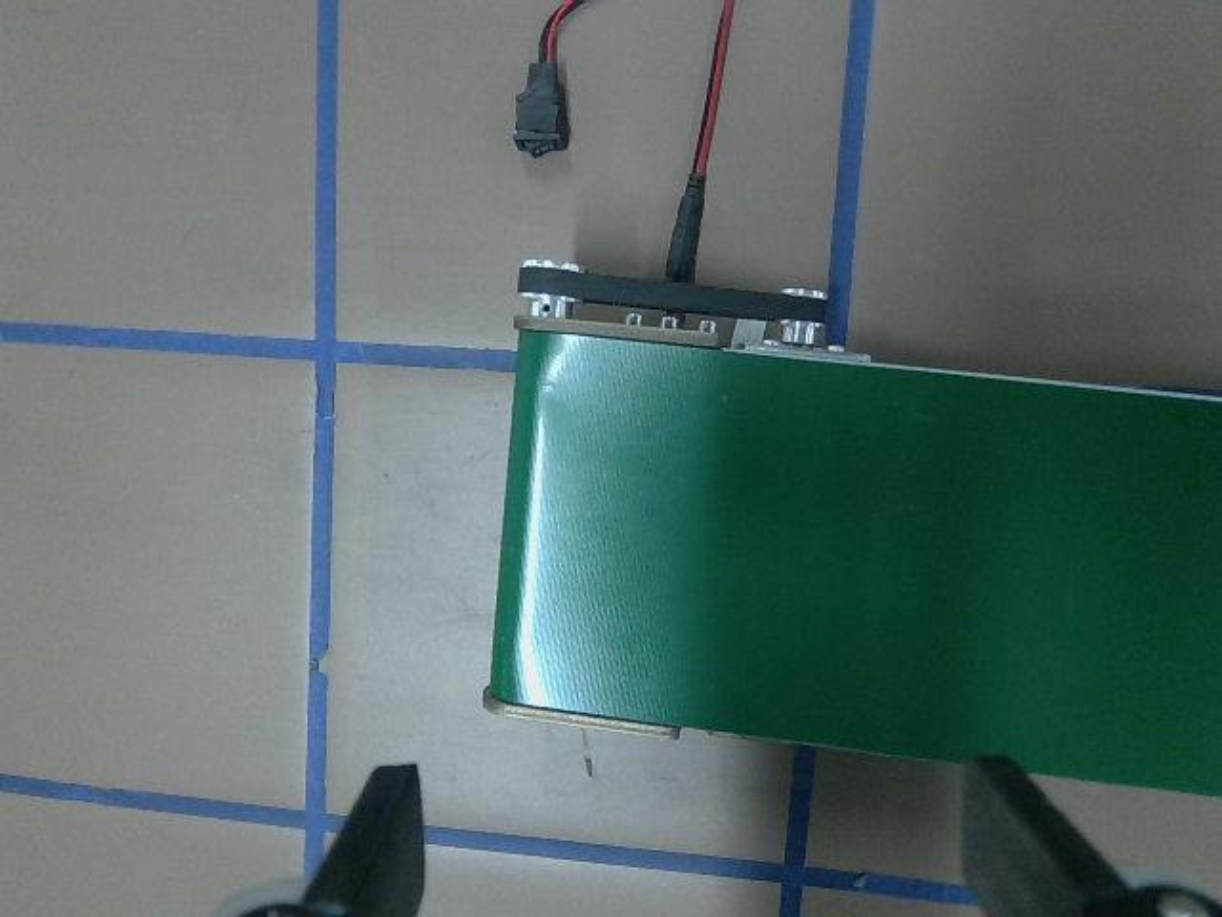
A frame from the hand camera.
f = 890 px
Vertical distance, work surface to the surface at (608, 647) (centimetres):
7
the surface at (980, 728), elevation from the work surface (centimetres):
7
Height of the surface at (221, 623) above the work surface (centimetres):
0
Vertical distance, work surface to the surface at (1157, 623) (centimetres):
7
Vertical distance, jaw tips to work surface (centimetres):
26
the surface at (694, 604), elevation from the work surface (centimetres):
7
